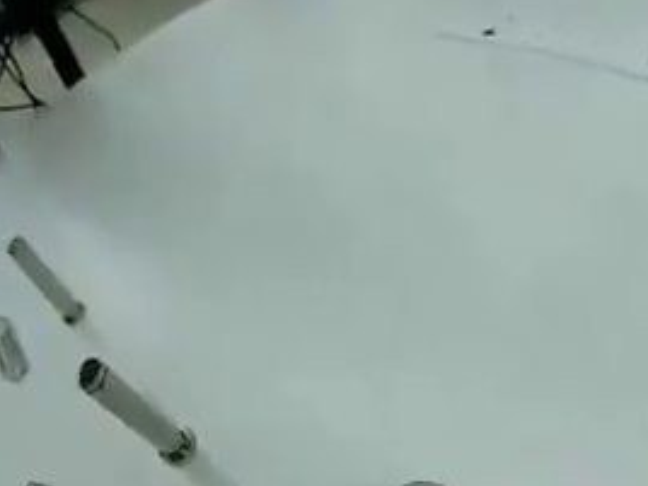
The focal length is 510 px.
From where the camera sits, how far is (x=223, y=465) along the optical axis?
0.577 feet

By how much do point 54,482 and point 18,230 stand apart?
24.6cm

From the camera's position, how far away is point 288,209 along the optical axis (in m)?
0.27

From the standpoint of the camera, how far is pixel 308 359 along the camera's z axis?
199mm

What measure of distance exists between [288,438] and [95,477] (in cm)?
9.1

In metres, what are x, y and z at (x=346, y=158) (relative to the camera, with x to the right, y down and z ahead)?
(0.012, -0.048, 0.289)

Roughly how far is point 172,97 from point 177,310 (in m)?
0.27

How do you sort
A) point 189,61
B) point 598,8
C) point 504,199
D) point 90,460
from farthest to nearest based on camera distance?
1. point 189,61
2. point 598,8
3. point 504,199
4. point 90,460

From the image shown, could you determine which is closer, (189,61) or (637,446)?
(637,446)

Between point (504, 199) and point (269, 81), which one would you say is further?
point (269, 81)

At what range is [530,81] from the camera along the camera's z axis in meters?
0.30

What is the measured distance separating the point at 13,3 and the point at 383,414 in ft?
2.32

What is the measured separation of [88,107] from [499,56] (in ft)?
1.40

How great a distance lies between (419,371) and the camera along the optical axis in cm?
18.1

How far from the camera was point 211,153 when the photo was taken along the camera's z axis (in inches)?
13.44

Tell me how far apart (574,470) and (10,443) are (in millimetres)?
257

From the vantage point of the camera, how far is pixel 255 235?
0.26 meters

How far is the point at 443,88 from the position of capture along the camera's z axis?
0.32 m

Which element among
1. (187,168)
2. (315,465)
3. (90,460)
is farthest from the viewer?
(187,168)

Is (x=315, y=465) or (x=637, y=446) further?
(x=315, y=465)

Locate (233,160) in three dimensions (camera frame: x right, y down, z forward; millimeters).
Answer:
(-59, -53, 324)

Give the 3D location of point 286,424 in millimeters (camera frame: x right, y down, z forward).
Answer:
(-15, 66, 181)

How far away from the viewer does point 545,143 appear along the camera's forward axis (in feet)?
0.83
